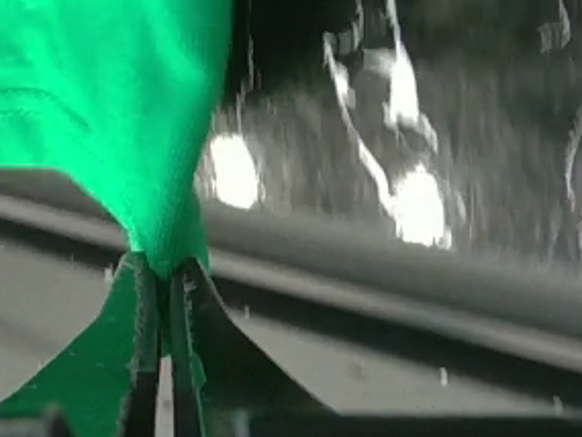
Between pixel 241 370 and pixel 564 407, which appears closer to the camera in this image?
pixel 241 370

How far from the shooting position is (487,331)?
19.7cm

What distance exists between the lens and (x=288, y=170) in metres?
0.191

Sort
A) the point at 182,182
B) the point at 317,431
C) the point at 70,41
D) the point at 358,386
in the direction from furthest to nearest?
the point at 358,386 → the point at 70,41 → the point at 182,182 → the point at 317,431

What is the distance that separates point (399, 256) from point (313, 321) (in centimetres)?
4.1

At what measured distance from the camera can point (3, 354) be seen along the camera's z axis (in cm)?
33.2

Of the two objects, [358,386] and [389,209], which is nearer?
[389,209]

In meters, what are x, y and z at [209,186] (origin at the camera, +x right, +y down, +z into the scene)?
(-0.022, -0.008, 0.208)

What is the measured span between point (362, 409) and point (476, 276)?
0.222ft

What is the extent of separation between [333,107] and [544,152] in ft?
0.139

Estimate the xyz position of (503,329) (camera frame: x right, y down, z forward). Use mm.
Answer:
(48, 25, 194)

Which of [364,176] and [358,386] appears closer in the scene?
[364,176]

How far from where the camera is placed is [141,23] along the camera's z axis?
150mm

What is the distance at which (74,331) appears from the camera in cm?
28.9

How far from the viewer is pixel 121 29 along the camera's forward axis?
154 mm

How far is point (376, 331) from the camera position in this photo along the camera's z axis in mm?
215

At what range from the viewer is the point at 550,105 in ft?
0.496

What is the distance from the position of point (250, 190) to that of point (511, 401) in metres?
0.082

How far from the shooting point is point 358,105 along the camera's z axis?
17.0cm

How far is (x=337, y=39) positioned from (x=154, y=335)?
0.268ft

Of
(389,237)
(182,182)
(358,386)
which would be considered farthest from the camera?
(358,386)

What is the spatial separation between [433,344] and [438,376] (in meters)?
0.011

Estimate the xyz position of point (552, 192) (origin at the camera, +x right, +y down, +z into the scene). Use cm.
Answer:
(5.0, -0.5, 16.3)
